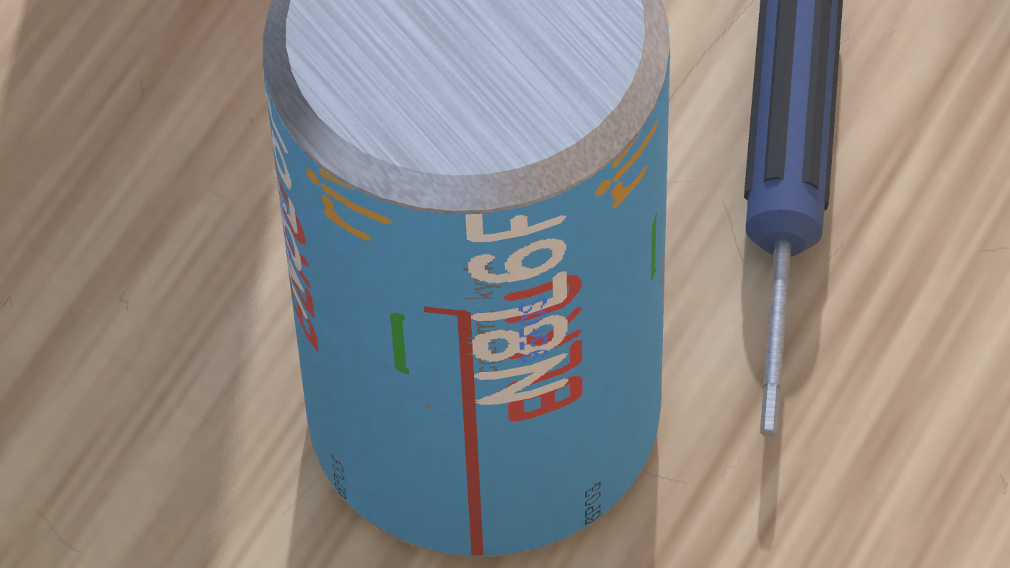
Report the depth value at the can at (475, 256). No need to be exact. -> 623 mm
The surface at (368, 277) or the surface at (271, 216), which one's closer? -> The surface at (368, 277)
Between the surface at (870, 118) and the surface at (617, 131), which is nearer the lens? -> The surface at (617, 131)
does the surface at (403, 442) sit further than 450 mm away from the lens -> Yes
